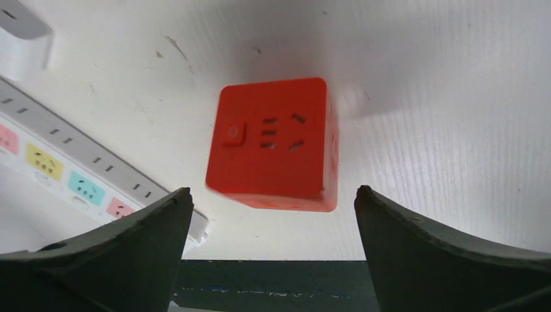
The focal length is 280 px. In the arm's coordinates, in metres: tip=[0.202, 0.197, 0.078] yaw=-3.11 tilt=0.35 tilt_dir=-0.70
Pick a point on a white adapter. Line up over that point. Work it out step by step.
White adapter: at (25, 32)
Where the gripper would land: (273, 188)
Gap right in the image ~ -0.186 m
Gap up in the image ~ 0.056 m
Image right, in the arm's axes = (cos(yaw), sin(yaw)) = (cos(-3.11), sin(-3.11)) = (-1.000, -0.032)
Image up, in the arm's axes = (-sin(yaw), cos(yaw)) = (0.032, -1.000)
Move = gap right * image right + gap up * image up = -0.186 * (-1.000, -0.032) + 0.056 * (0.032, -1.000) = (0.188, -0.050) m
Target = tip + move = (0.202, 0.197) + (0.188, -0.050) = (0.390, 0.147) m
Distance to move = sqrt(0.188**2 + (-0.050)**2) = 0.195 m
Lined up before the move (within 0.02 m)? 0.195 >= 0.02, so no
